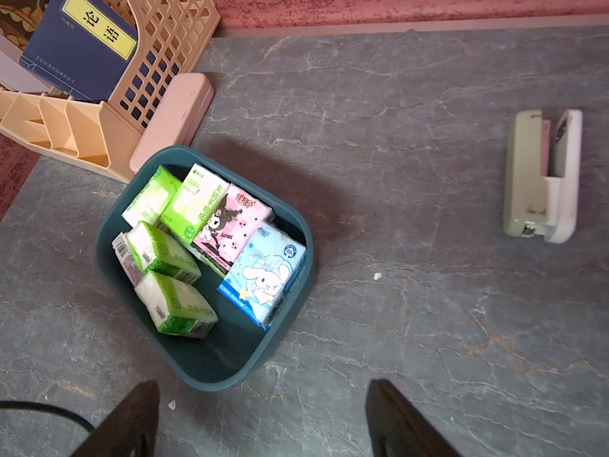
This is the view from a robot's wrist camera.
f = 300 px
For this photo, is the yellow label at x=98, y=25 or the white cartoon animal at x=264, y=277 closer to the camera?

The white cartoon animal.

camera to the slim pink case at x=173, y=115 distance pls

40.5 centimetres.

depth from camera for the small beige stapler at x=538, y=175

26.3 centimetres.

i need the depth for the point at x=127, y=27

40.4 centimetres.

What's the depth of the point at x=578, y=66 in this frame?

31.8 centimetres.

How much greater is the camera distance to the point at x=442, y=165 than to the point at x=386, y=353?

4.7 centimetres.

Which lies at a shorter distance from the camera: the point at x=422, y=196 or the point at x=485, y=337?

The point at x=485, y=337.

